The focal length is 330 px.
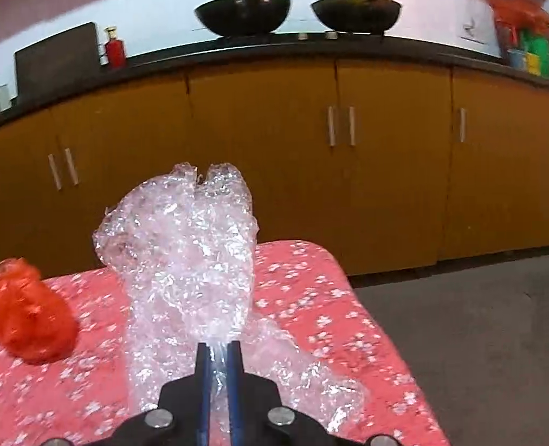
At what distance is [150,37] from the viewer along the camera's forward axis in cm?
116.9

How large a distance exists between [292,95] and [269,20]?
337 millimetres

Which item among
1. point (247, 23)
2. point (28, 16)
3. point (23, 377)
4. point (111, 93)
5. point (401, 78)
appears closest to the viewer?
point (23, 377)

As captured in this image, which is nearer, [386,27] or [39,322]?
[39,322]

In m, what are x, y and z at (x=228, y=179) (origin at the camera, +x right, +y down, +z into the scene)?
(-0.025, -0.024, 0.183)

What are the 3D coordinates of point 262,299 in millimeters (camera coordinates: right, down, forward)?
(-10, 65, 279)

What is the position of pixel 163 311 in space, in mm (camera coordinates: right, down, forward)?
(-45, 36, 126)

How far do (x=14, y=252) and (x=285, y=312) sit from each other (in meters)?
1.05

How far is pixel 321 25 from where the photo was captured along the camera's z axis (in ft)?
4.08

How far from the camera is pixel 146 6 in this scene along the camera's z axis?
43.76 inches

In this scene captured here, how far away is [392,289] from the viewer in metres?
1.08

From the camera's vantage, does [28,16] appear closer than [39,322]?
No

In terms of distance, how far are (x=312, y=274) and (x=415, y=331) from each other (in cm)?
75.1

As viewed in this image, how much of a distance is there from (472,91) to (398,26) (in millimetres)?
633

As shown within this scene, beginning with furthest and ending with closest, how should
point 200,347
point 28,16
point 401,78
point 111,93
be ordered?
point 28,16, point 401,78, point 111,93, point 200,347

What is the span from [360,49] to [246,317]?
868 mm

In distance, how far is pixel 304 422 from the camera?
73mm

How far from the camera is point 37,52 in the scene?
1054mm

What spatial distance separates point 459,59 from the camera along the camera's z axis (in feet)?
2.66

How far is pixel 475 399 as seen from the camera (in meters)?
0.65

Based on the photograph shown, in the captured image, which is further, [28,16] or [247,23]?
[28,16]

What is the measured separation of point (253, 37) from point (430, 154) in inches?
25.91

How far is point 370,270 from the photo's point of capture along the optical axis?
3.518ft
